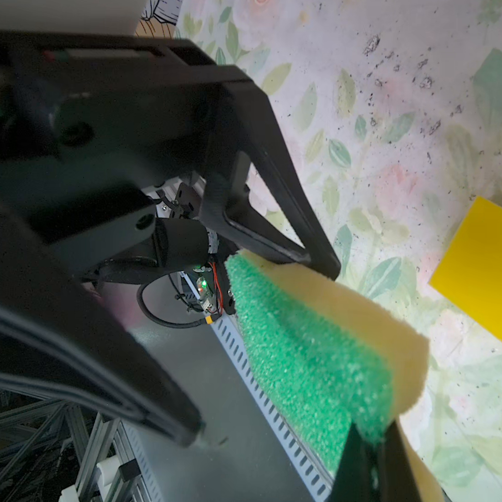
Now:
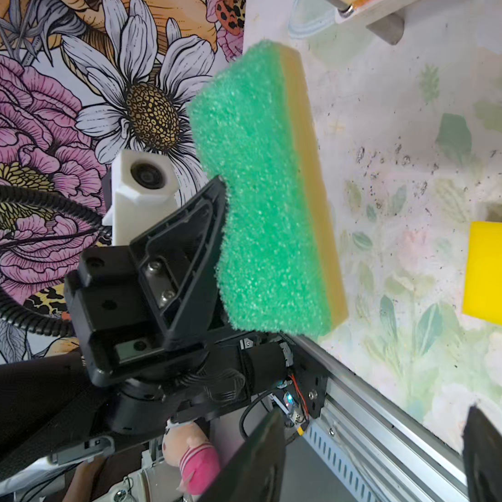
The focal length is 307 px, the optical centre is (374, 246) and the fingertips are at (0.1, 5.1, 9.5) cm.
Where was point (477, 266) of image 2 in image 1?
[461, 243]
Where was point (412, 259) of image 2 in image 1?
[390, 201]
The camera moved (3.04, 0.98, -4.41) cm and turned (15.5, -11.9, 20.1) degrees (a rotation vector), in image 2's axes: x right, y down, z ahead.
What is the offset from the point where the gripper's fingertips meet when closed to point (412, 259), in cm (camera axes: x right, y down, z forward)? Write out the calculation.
Same point in image 1: (390, 201)
Lens distortion: small
With the camera's turn undone = (390, 201) rotated by (-15.5, 11.9, -20.1) degrees = (452, 269)
Disparity in x = 452 − 412 = 40 px
Pixels from centre = 452 − 374 = 78 px
Depth = (focal length × move right − pixels from centre × move ahead) ÷ disparity = (307 × 3.04 − 78 × (-4.41)) ÷ 40 = (933.28 − (-343.98)) ÷ 40 = 1277.26 ÷ 40 = 31.9 cm
Right of the camera = (x − centre x) × depth ÷ focal length = (412 − 374) × 31.9 ÷ 307 = 3.9 cm
Down from the camera = (y − centre y) × depth ÷ focal length = (259 − 246) × 31.9 ÷ 307 = 1.4 cm
Offset = (right, down, depth) − fingertips = (3.9, 1.4, 31.9) − (0.1, 5.1, 9.5) = (3.8, -3.7, 22.4) cm
Would the fingertips close on that exact spot? no
